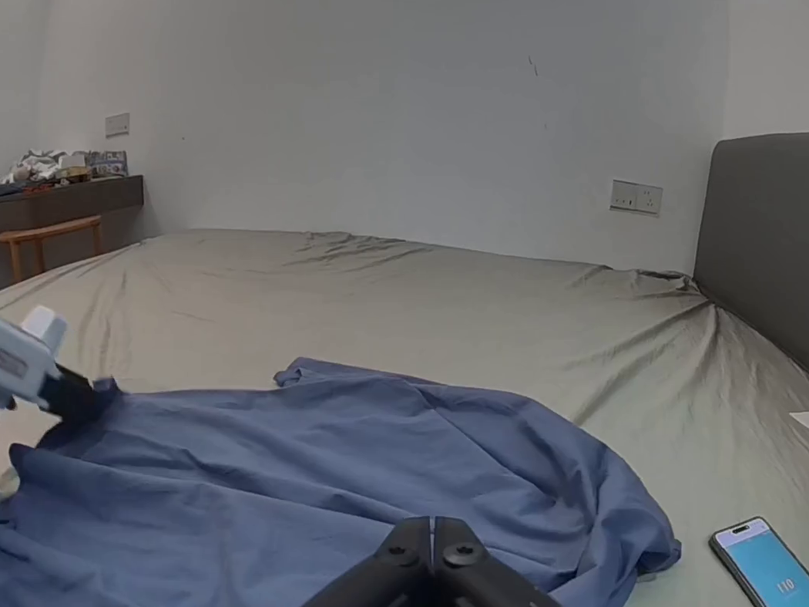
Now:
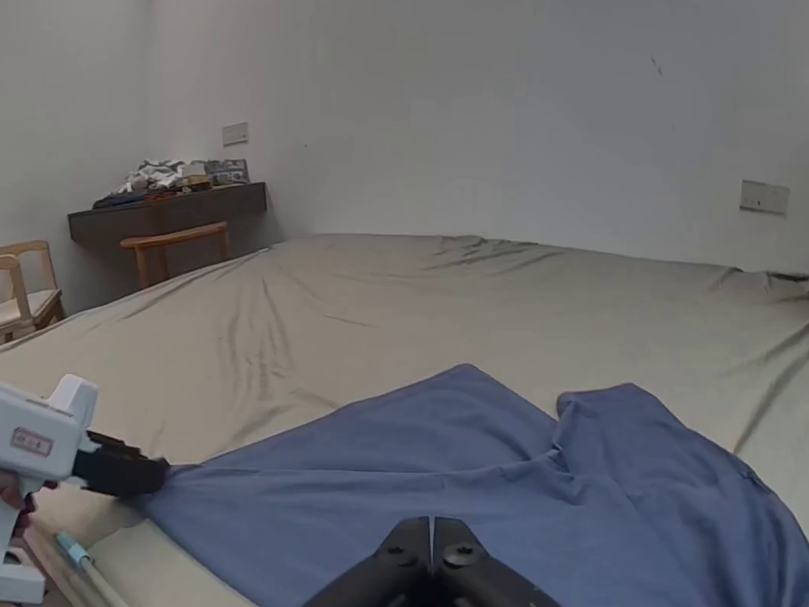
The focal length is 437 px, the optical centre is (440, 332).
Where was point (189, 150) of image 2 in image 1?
[72, 140]
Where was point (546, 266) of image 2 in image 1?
[407, 262]
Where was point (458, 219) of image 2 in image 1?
[328, 215]
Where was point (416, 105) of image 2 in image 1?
[292, 99]
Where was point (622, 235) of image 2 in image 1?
[490, 233]
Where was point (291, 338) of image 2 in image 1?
[136, 333]
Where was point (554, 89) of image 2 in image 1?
[429, 86]
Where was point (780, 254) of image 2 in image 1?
[651, 253]
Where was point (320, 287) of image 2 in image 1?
[177, 282]
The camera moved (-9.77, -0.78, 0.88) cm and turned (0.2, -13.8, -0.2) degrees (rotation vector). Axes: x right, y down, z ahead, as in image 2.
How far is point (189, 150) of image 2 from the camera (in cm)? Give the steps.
Match in image 1: (72, 140)
Lens distortion: too large to triangulate
Estimated depth ≈ 189.1 cm
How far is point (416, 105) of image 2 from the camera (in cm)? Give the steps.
Match in image 1: (292, 99)
Lens distortion: too large to triangulate
Estimated depth ≈ 145.2 cm
